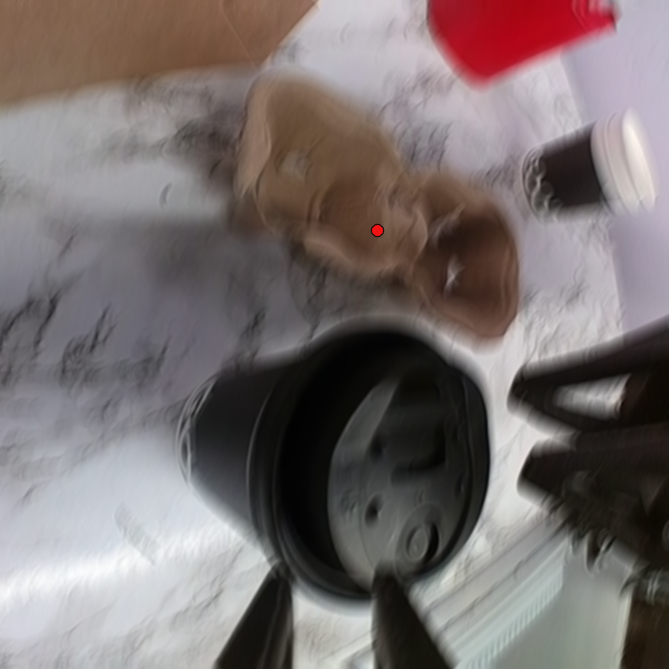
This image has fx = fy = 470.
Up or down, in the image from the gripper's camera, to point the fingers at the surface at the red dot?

Up

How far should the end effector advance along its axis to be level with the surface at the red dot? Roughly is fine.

0.19 m

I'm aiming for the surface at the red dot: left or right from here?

Right

